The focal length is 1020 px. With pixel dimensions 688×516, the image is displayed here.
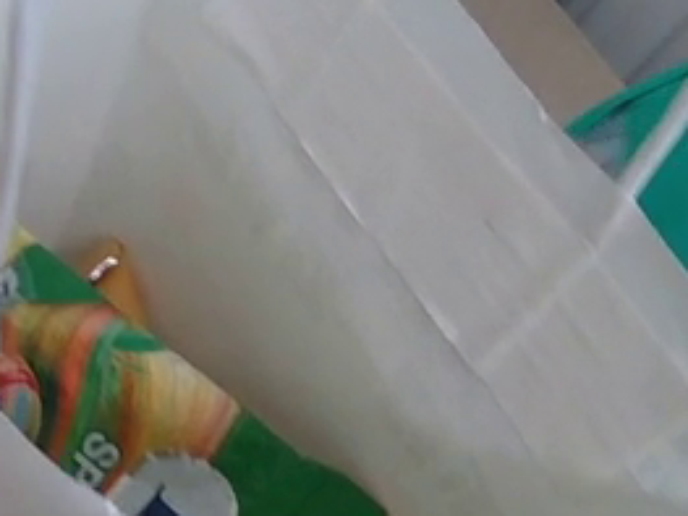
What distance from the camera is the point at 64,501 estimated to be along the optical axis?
0.107 m

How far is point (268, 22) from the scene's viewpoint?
0.256 metres

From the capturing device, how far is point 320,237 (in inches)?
10.17

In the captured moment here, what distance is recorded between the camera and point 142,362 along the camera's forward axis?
272 millimetres

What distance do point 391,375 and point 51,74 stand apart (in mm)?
131

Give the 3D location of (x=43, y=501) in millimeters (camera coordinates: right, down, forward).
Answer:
(-34, 27, 109)

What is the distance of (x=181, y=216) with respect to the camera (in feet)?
0.997

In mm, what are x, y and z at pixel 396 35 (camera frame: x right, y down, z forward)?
(10, -48, 231)

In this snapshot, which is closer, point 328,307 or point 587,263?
point 587,263

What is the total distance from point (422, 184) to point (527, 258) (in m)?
0.030

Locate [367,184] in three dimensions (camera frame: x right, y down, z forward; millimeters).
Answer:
(5, -17, 244)

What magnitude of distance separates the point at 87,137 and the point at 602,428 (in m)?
0.182

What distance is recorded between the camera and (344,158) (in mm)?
247

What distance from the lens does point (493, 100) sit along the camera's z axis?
0.714 ft

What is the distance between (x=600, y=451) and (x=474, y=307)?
0.131ft

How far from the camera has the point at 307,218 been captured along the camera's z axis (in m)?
0.260

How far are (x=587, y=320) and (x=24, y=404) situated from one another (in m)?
0.152

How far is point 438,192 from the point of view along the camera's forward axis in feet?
0.757

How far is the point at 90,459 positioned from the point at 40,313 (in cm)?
4.4

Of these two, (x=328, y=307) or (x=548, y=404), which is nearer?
(x=548, y=404)
